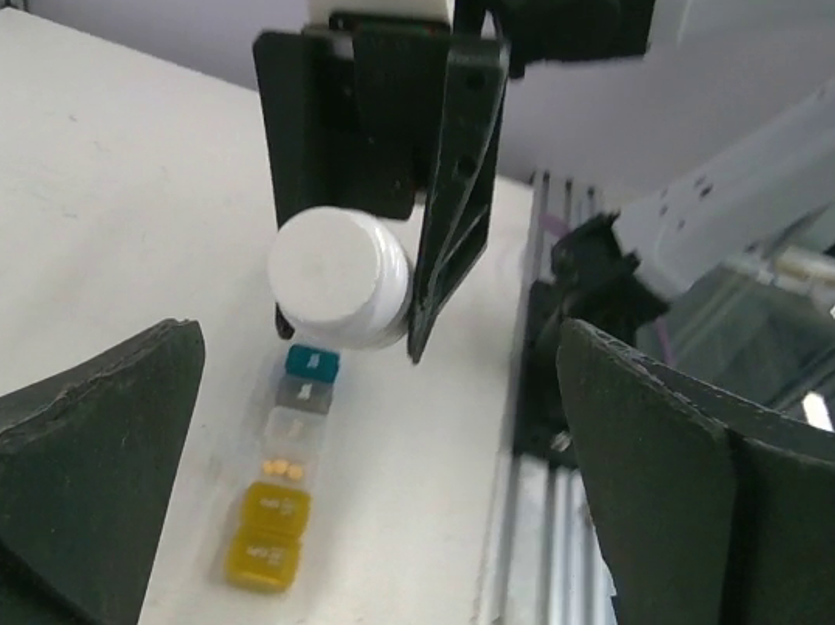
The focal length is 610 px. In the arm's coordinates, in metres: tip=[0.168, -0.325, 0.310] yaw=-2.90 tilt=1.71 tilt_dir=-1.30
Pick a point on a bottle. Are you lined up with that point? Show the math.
Bottle: at (337, 281)
Spot straight below the gripper: below the picture
Gap right in the picture ≈ -0.008 m
Gap up in the picture ≈ 0.044 m
Picture right, in the arm's axes = (cos(yaw), sin(yaw)) = (cos(-2.90), sin(-2.90)) = (-0.971, -0.239)
Picture up, in the arm's axes = (-sin(yaw), cos(yaw)) = (0.239, -0.971)
Move = gap right × picture right + gap up × picture up = -0.008 × (-0.971, -0.239) + 0.044 × (0.239, -0.971) = (0.018, -0.041) m
Target = tip + move = (0.168, -0.325) + (0.018, -0.041) = (0.186, -0.366) m
Length of the move = √(0.018² + (-0.041)²) = 0.045 m
Lined up (within 0.02 m)? 0.045 ≥ 0.02, so no
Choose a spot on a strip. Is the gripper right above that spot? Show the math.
Strip: at (286, 476)
Spot straight below the gripper: below the picture
Gap right in the picture ≈ -0.004 m
Gap up in the picture ≈ 0.107 m
Picture right, in the arm's axes = (cos(yaw), sin(yaw)) = (cos(-2.90), sin(-2.90)) = (-0.971, -0.239)
Picture up, in the arm's axes = (-sin(yaw), cos(yaw)) = (0.239, -0.971)
Move = gap right × picture right + gap up × picture up = -0.004 × (-0.971, -0.239) + 0.107 × (0.239, -0.971) = (0.029, -0.103) m
Target = tip + move = (0.168, -0.325) + (0.029, -0.103) = (0.197, -0.428) m
Length of the move = √(0.029² + (-0.103)²) = 0.107 m
Lined up (within 0.02 m)? 0.107 ≥ 0.02, so no
